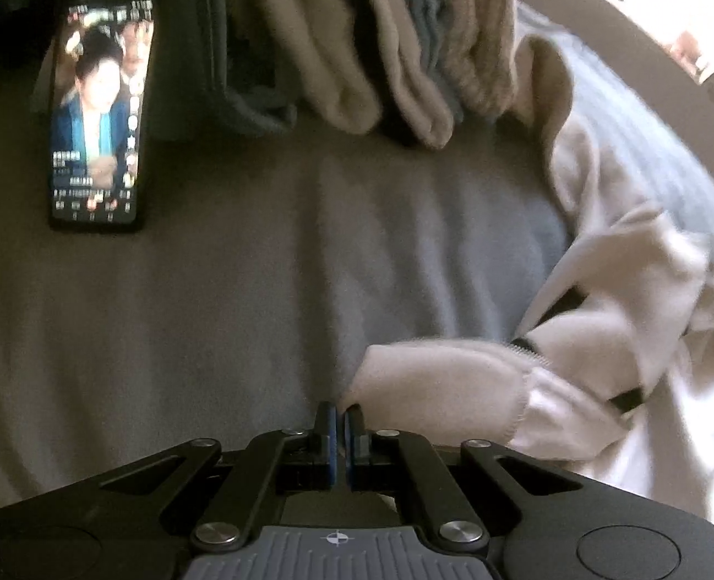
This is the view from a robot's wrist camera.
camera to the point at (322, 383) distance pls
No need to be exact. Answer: 23 cm
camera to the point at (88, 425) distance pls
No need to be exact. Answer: 18 cm
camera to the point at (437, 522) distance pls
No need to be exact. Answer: 6 cm
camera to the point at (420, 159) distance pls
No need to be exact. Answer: 34 cm
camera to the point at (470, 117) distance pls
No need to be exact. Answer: 40 cm
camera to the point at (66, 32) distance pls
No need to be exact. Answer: 17 cm
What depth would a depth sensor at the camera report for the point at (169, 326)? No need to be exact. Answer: 22 cm
